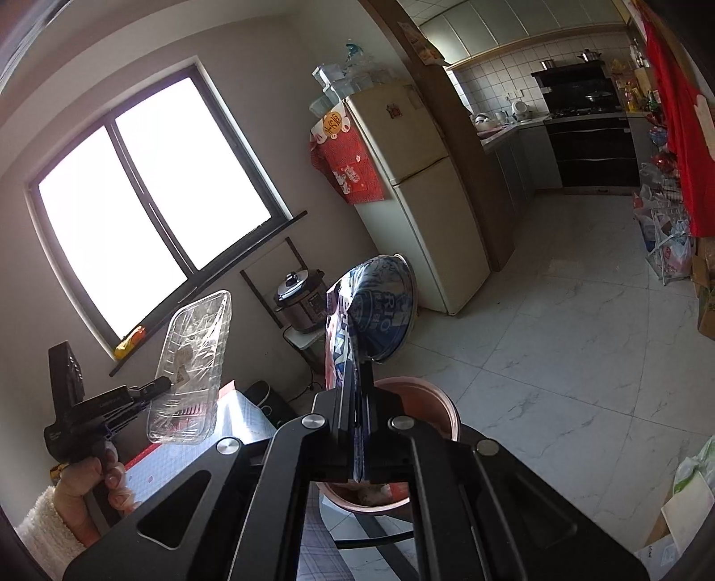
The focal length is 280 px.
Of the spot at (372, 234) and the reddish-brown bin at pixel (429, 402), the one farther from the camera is the spot at (372, 234).
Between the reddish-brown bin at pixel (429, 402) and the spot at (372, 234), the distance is 140.7 cm.
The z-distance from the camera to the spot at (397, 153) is 121.5 cm.
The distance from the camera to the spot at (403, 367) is 150.7 cm.
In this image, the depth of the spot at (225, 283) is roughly 146.2 cm.
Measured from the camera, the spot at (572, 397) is 80.8 cm away.
